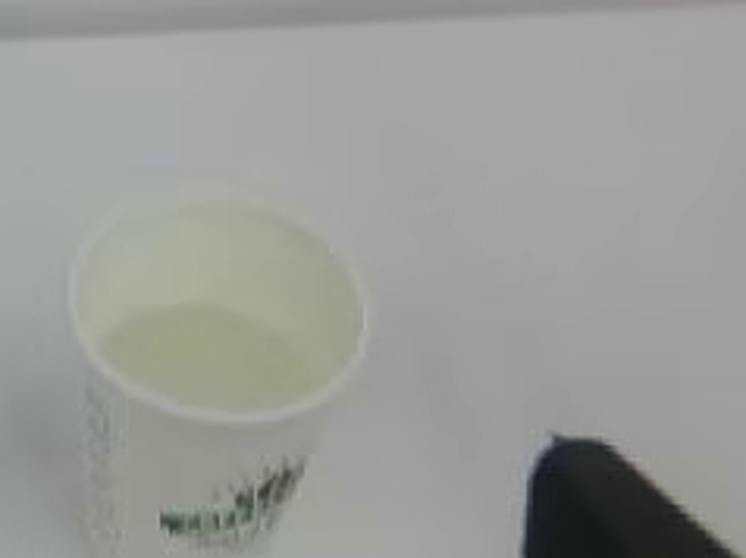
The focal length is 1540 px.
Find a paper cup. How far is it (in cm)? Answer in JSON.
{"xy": [217, 311], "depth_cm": 46.4}
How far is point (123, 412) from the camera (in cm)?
39.9
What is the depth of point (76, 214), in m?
0.60
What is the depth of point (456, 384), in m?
0.56
